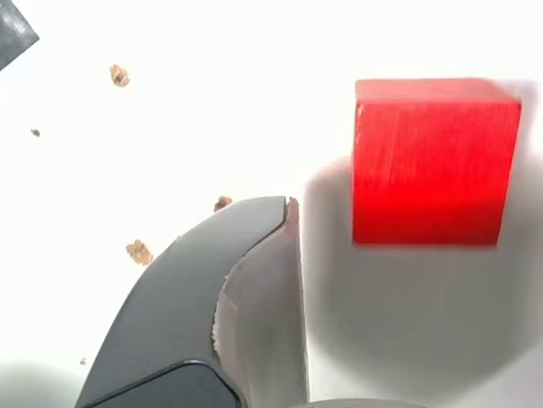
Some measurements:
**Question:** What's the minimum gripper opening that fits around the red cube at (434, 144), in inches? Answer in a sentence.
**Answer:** The red cube at (434, 144) is approximately 1.7 inches in width.

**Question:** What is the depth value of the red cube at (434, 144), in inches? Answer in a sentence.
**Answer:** The red cube at (434, 144) lies at roughly 5.3 inches from the camera.

